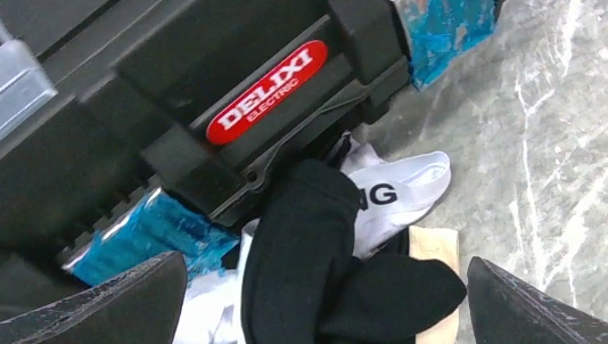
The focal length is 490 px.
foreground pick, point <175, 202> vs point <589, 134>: point <175, 202>
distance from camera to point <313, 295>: 25.9 cm
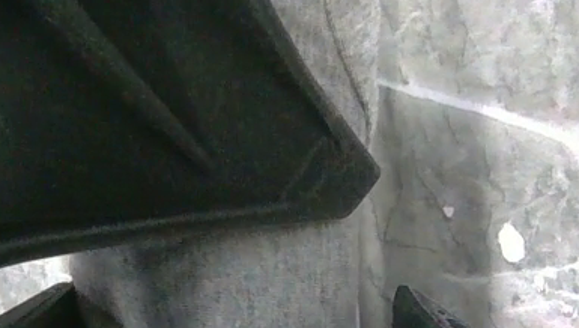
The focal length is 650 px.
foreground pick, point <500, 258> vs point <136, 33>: point <136, 33>
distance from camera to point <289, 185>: 11.6 cm
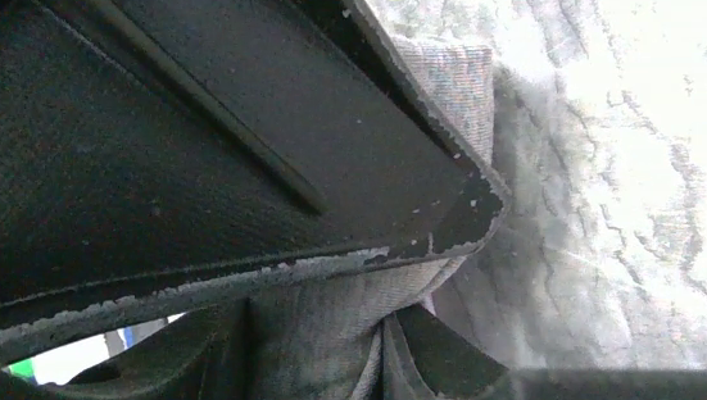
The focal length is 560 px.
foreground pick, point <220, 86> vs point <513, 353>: point <220, 86>
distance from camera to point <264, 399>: 10.7 cm
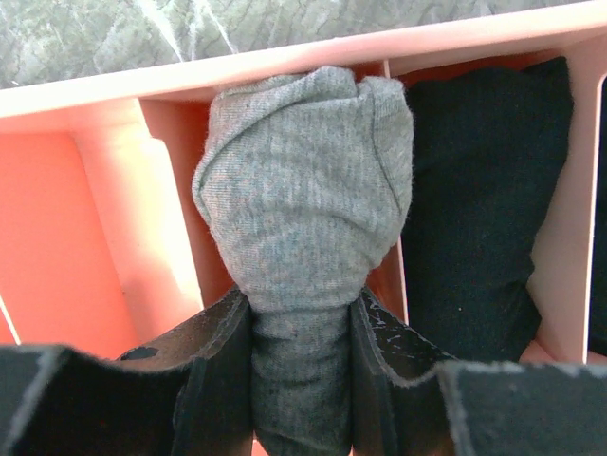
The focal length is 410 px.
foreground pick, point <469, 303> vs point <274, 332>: point <274, 332>
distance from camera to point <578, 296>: 12.4 cm
